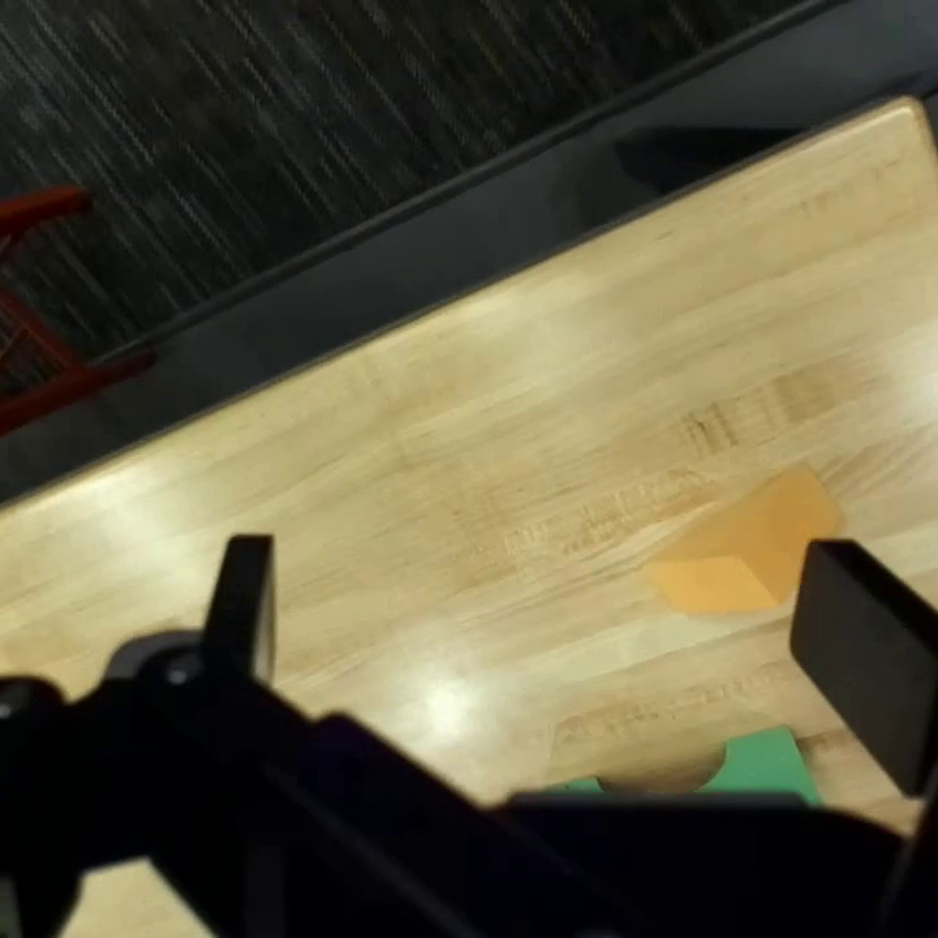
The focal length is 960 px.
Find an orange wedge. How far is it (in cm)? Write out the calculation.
Pixel: (753, 547)
Edge pixels: (669, 606), (836, 507)
Size in pixels = sqrt((836 - 669)^2 + (606 - 507)^2) = 194 px
True size ≈ 10.1 cm
Depth = focal length * true size / size in pixels = 960 * 10.1 / 194 = 50.0 cm
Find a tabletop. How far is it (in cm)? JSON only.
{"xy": [467, 508], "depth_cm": 54.8}
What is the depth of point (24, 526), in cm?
59.9
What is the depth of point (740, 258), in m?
0.48
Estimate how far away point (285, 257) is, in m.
1.50
